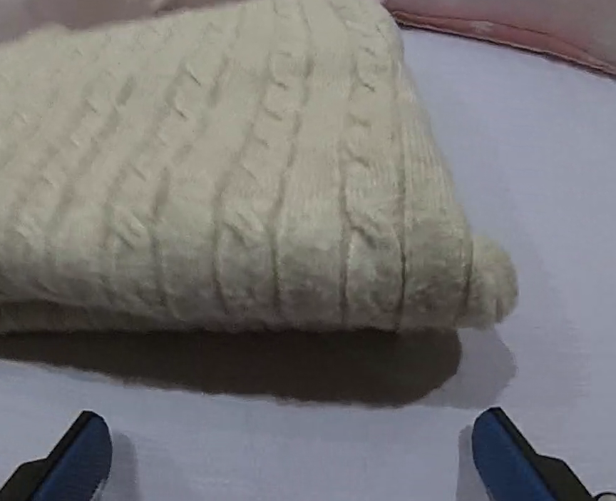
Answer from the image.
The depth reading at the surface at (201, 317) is 5 in.
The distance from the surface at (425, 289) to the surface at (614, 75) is 16 in.
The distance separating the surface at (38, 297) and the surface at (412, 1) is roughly 14 in.
